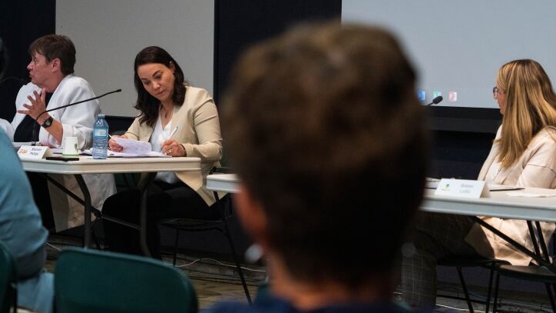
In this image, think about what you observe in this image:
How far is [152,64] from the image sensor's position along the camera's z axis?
780 cm

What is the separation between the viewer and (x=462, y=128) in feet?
27.9

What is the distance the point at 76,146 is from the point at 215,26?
364 centimetres

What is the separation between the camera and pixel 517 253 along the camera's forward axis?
584cm

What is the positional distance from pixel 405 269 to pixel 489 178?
0.69 meters

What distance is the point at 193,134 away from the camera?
25.7ft

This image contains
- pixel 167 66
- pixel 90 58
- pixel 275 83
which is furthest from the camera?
pixel 90 58

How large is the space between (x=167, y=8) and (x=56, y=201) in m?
3.03

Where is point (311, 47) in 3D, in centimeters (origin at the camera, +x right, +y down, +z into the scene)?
(2, -7, 111)

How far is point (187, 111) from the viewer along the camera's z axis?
25.5 feet

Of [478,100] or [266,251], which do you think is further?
[478,100]

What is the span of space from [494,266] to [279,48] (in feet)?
15.5

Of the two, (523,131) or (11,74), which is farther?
(11,74)

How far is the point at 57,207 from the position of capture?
8.04 m

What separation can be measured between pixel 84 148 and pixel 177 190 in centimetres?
71

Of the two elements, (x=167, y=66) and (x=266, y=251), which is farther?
(x=167, y=66)

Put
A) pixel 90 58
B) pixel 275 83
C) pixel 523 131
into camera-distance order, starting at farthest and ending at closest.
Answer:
pixel 90 58
pixel 523 131
pixel 275 83

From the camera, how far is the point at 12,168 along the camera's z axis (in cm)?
340

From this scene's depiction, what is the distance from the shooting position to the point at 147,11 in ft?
36.1

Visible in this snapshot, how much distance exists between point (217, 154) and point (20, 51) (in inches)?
199

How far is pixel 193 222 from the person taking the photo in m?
8.11

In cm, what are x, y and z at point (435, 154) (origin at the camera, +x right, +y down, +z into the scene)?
(85, -1, 883)

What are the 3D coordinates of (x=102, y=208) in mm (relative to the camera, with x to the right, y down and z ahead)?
(-853, 250, 7905)
